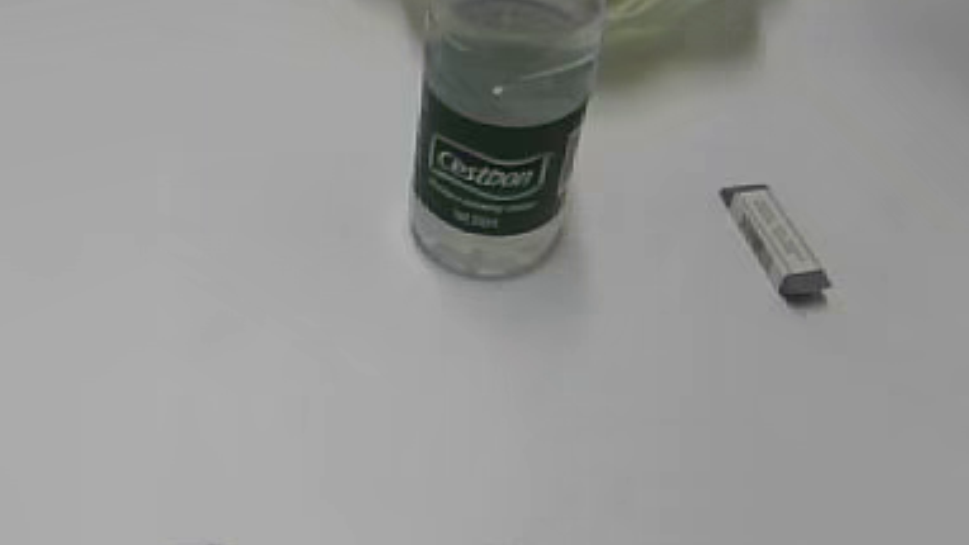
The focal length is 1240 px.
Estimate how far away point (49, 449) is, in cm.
41.9
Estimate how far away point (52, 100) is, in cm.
54.0
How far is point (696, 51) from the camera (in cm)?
57.5
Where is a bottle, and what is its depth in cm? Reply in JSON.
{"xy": [518, 6], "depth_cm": 39.2}
